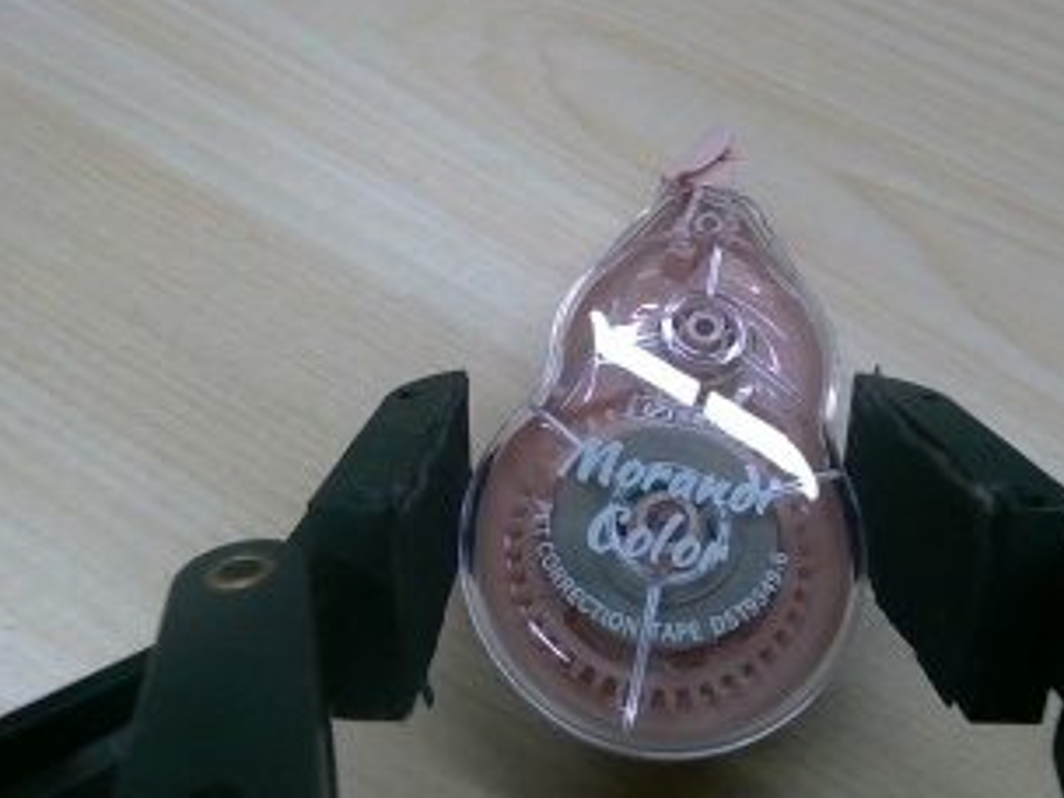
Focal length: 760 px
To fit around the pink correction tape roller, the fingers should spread 4.0 cm.
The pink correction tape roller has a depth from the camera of 7.8 cm.
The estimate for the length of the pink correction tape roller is 5.8 cm.
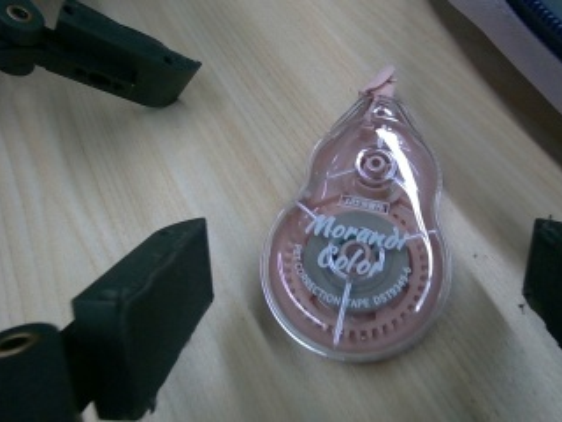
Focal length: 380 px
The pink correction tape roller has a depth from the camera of 10.6 cm.
